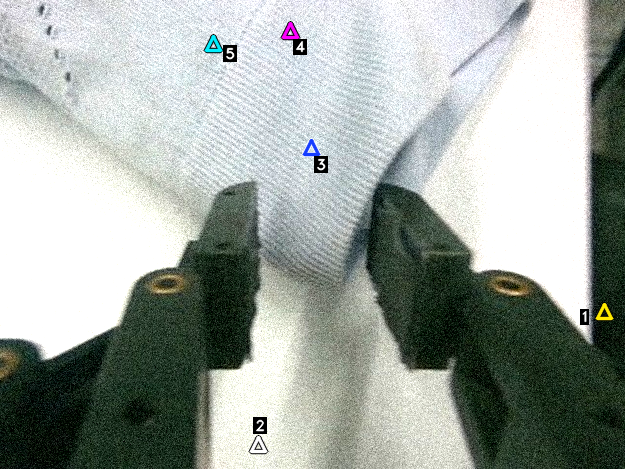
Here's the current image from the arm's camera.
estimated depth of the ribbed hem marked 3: 0.107 m
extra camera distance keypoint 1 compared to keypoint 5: 0.088 m
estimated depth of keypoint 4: 0.110 m
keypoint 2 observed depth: 0.111 m
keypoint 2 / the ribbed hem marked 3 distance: 0.079 m
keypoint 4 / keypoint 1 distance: 0.192 m
